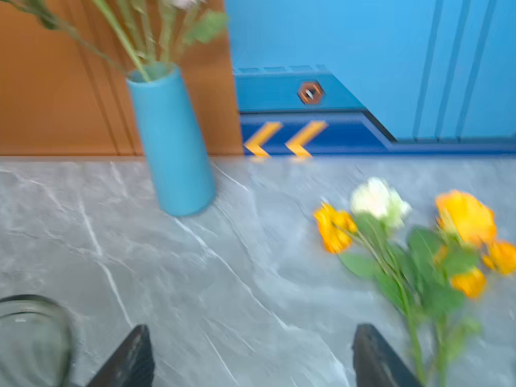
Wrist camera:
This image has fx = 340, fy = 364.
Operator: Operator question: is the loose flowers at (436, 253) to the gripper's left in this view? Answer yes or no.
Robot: No
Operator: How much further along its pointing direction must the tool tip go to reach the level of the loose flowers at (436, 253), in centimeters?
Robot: It's 26.9 centimeters.
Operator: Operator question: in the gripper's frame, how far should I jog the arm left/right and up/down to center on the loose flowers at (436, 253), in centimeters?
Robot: You'd move 24.0 centimeters to the right and 22.5 centimeters down.
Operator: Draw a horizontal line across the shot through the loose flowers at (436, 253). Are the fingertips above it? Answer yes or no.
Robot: No.
